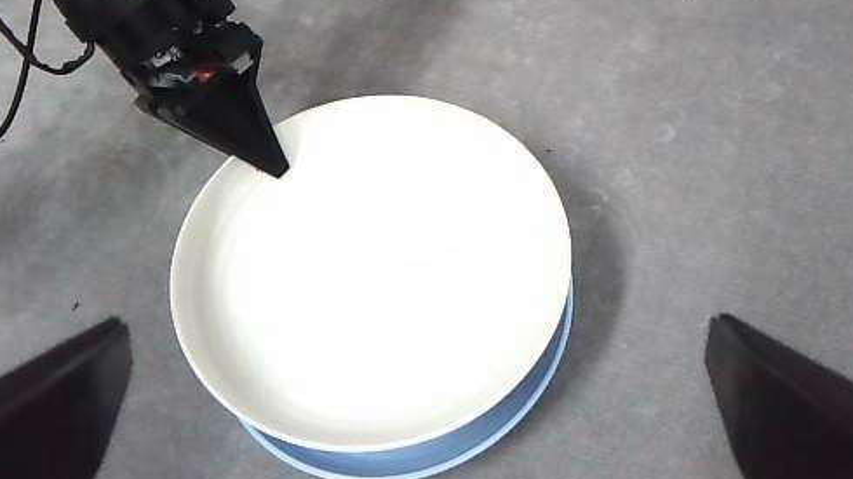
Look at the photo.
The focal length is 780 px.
quick check: the white plate at (366,298) left or right of the tool tip Left.
In end-effector terms, how much left/right and up/down until the tool tip points at the blue plate at (416,460)? Report lengths in m. 0.001 metres to the left, 0.192 metres down.
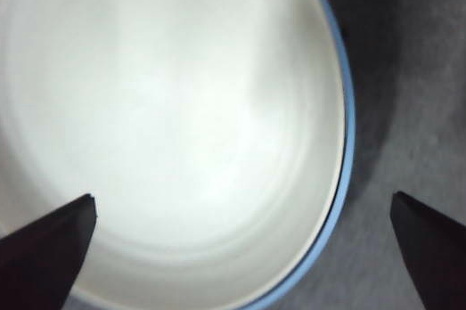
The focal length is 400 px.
quick check: the white plate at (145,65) left or right of the tool tip Left.
